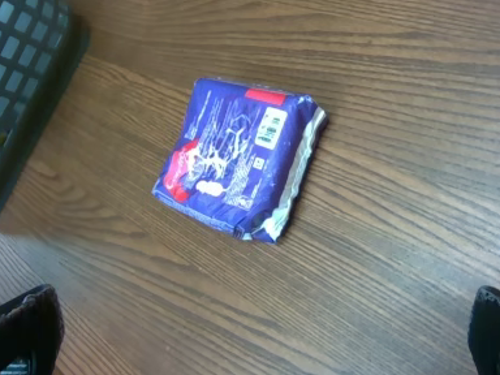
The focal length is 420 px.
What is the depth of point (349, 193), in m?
0.366
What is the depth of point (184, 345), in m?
0.407
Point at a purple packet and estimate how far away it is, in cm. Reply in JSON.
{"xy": [236, 164], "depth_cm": 35.7}
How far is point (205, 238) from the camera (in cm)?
42.5
